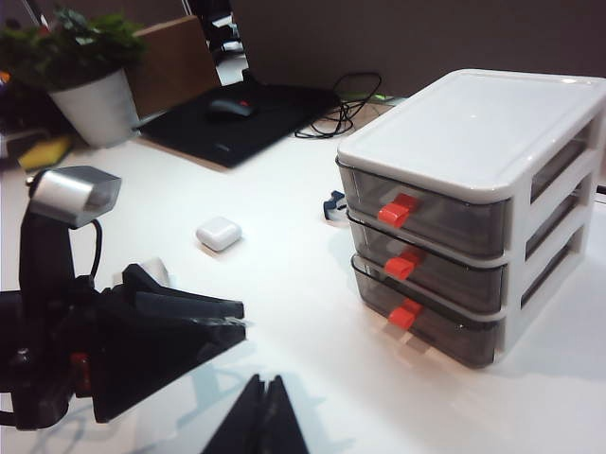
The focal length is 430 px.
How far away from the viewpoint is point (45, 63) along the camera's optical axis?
0.80 metres

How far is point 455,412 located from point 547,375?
7.3 cm

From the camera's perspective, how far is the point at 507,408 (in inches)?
11.78

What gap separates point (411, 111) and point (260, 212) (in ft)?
0.93

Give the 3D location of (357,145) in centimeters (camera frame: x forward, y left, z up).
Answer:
(32.0, -3.6, 6.0)

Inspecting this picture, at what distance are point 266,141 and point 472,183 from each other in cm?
52.1

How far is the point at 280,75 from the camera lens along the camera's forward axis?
3.002 feet

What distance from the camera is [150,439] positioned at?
338 millimetres

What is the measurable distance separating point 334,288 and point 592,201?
0.23 meters

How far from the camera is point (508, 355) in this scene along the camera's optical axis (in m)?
0.33

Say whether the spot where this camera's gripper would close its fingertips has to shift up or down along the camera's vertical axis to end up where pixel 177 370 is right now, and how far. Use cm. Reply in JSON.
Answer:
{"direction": "down", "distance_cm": 4.4}

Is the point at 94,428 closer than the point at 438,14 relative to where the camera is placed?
Yes

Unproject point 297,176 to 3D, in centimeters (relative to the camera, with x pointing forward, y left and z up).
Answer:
(63.7, 1.6, 7.3)

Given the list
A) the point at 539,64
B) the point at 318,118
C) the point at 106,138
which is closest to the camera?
the point at 539,64

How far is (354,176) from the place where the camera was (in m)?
0.32

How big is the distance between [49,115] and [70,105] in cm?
14.6

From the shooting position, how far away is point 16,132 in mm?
944

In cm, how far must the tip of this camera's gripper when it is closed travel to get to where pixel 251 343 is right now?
31.0

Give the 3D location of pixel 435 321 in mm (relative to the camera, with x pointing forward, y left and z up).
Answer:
(327, -96, -72)

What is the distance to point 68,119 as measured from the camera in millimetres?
909

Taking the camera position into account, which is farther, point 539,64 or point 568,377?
point 539,64

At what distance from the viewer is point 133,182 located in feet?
2.44

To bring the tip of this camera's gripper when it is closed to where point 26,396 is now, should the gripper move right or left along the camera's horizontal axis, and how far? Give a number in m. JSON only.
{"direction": "left", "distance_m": 0.123}

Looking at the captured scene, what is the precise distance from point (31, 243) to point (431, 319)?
266mm

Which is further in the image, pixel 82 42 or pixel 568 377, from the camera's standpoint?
pixel 82 42

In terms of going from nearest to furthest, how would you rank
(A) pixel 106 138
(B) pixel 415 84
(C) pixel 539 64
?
(C) pixel 539 64 < (B) pixel 415 84 < (A) pixel 106 138

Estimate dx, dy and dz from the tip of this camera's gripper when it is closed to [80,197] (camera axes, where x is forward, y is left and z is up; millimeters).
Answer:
(119, 104, 51)
